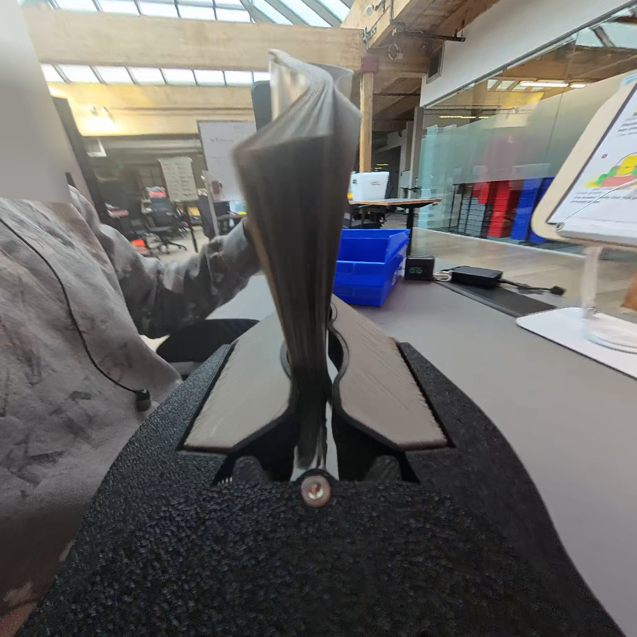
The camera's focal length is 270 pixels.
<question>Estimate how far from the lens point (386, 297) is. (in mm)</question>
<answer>611 mm</answer>
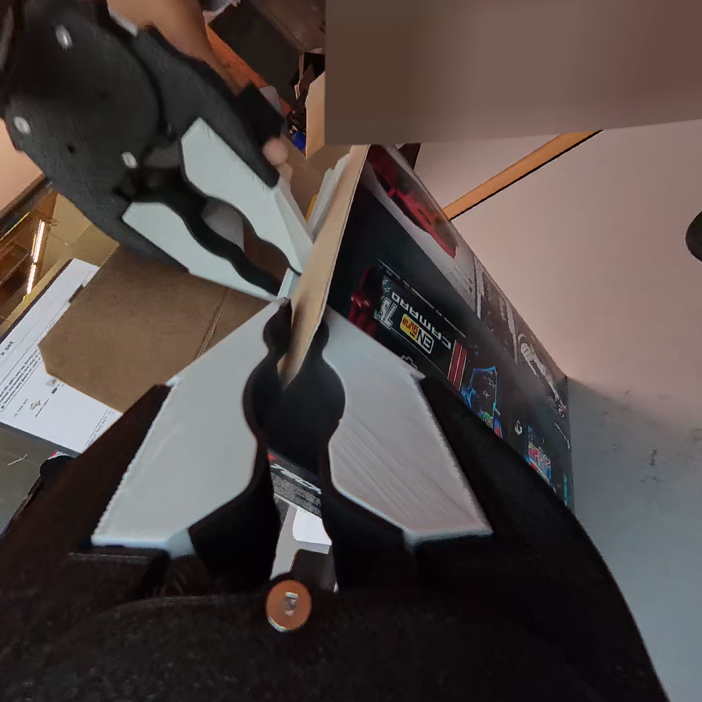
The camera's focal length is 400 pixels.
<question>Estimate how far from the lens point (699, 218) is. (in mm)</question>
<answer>471 mm</answer>
